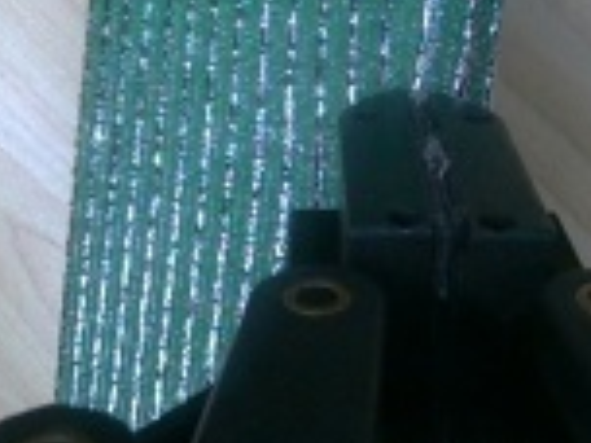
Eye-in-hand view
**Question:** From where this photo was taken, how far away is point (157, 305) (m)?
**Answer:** Around 0.156 meters

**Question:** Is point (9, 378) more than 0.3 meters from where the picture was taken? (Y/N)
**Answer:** N

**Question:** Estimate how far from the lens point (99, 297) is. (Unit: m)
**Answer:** Around 0.167 meters

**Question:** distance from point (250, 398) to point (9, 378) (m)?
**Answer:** Around 0.170 meters

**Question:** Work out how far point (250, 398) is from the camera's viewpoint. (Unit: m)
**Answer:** Around 0.063 meters

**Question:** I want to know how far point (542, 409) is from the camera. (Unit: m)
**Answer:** Around 0.074 meters

